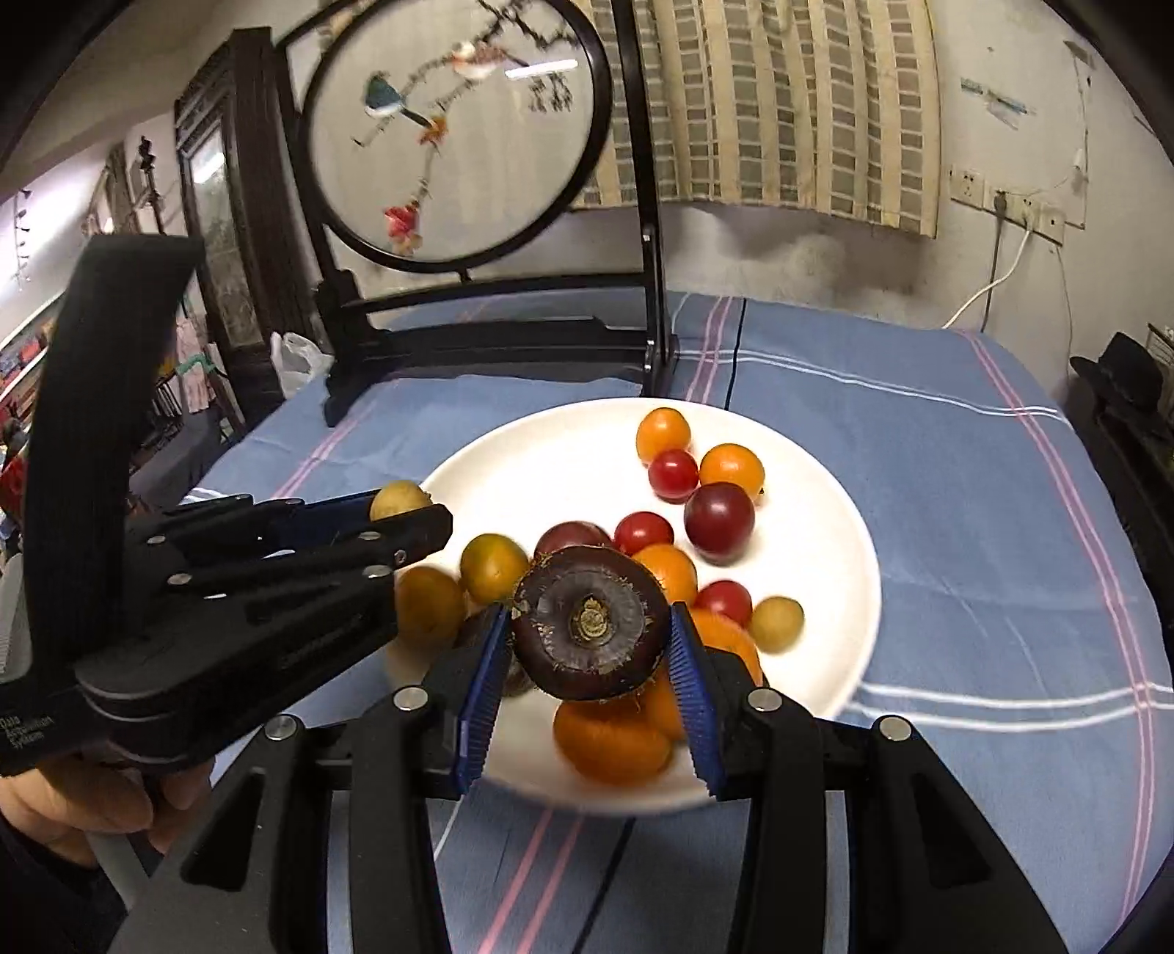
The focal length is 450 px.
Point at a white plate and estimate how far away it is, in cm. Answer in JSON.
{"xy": [556, 465], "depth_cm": 29.7}
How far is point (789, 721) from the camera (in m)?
0.07
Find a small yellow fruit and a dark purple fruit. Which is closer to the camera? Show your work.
Small yellow fruit: at (397, 498), depth ≈ 16.8 cm
Dark purple fruit: at (588, 610), depth ≈ 11.3 cm
Comparison: 11.3 < 16.8
Answer: dark purple fruit
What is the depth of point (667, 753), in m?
0.14
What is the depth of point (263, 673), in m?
0.07
